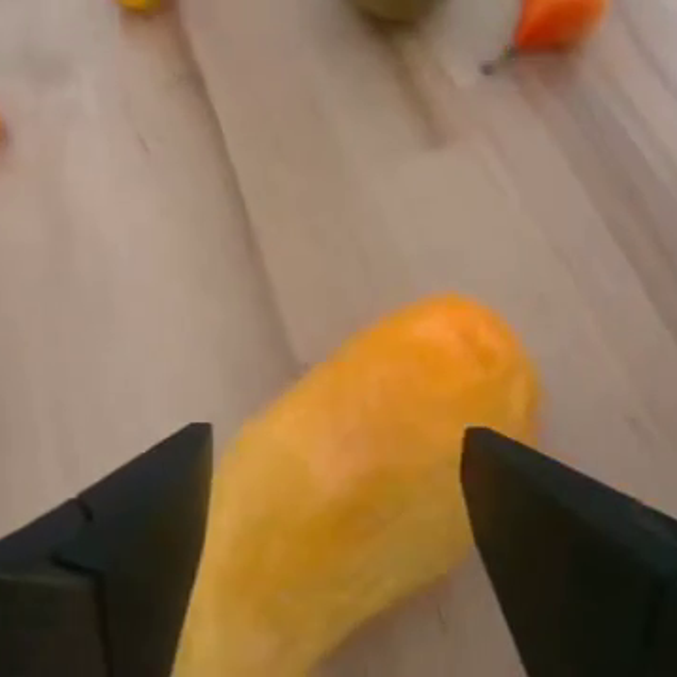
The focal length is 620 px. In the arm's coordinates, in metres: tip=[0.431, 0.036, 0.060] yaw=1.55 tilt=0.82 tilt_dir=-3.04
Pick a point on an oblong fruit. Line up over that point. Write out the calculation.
Oblong fruit: at (351, 470)
Going straight down, the gripper lands at: (358, 481)
Offset right in the picture ≈ -0.002 m
Offset up in the picture ≈ 0.002 m
Picture right, in the arm's axes = (cos(yaw), sin(yaw)) = (cos(1.55), sin(1.55)) = (0.021, 1.000)
Picture up, in the arm's axes = (-sin(yaw), cos(yaw)) = (-1.000, 0.021)
Move = offset right × picture right + offset up × picture up = -0.002 × (0.021, 1.000) + 0.002 × (-1.000, 0.021) = (-0.002, -0.002) m
New position = tip + move = (0.431, 0.036) + (-0.002, -0.002) = (0.429, 0.034) m
Length of the move = √((-0.002)² + (-0.002)²) = 0.003 m
Lined up already (within 0.02 m)? 0.003 < 0.02, so yes
